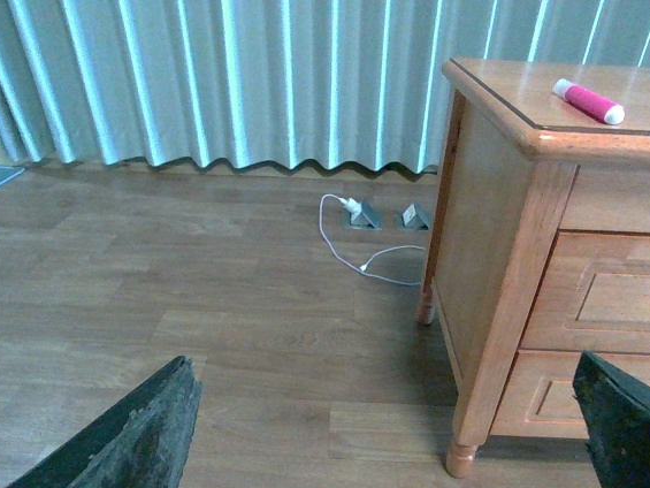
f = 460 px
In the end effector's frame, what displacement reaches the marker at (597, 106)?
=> 0.220 metres to the right, 0.002 metres up, 0.343 metres forward
